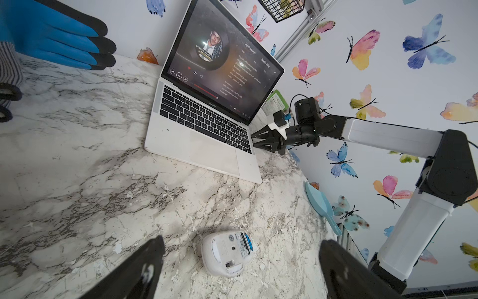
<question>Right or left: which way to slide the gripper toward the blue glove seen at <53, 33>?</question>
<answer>Left, judging by the image.</answer>
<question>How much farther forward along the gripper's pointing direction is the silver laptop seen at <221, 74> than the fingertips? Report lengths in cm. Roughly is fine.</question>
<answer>The silver laptop seen at <221, 74> is 43 cm ahead.</answer>
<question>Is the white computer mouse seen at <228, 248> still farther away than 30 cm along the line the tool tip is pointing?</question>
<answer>no</answer>
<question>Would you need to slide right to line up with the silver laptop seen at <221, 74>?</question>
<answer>no</answer>
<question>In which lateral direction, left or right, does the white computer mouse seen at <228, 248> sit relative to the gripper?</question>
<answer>Hmm, left.</answer>
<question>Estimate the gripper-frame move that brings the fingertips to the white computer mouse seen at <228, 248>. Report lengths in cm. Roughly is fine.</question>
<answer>The TCP reaches the white computer mouse seen at <228, 248> after a tool-frame translation of 2 cm left, 17 cm down and 12 cm forward.</answer>
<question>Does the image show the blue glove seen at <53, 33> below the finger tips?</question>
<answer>No.</answer>
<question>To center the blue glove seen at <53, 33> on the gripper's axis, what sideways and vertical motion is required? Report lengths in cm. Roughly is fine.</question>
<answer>In gripper coordinates, pointing the fingers straight at the blue glove seen at <53, 33> calls for a shift of 27 cm left and 12 cm up.</answer>
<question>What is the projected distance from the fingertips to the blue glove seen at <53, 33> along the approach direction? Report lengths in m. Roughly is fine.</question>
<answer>That'd be 0.22 m.</answer>
